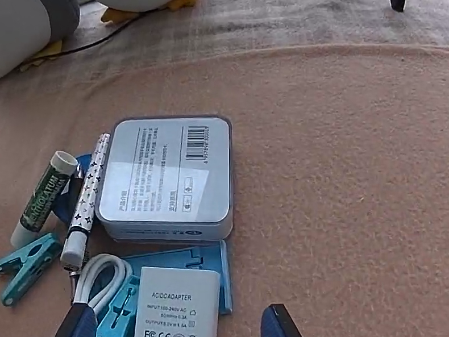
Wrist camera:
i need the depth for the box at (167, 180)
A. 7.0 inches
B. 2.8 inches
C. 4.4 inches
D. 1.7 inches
A
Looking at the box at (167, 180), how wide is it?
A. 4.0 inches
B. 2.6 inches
B
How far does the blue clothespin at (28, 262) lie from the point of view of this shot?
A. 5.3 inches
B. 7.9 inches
B
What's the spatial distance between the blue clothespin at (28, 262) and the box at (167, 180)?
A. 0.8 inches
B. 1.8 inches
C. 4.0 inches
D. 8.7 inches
C
